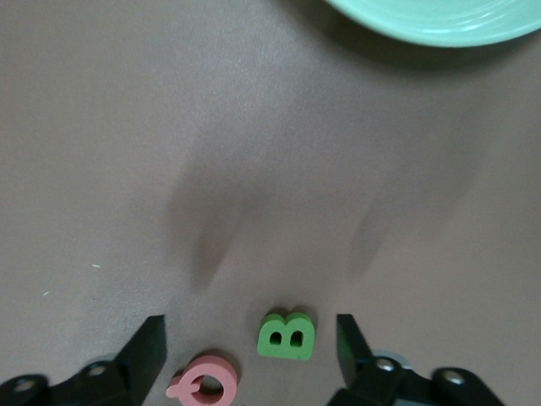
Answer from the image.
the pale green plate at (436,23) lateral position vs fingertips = right: 91 mm
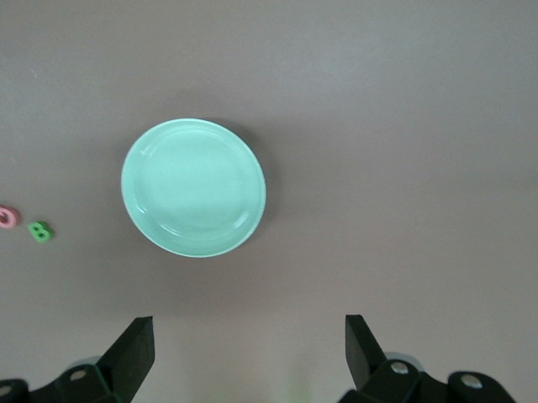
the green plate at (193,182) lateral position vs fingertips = left: 97 mm
